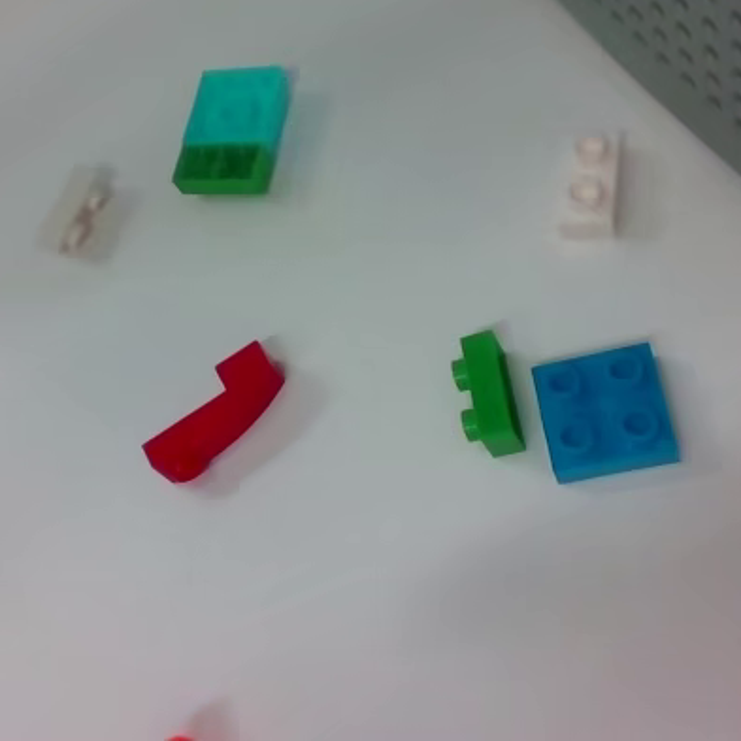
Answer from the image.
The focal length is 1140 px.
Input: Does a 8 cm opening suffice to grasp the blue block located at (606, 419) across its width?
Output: yep
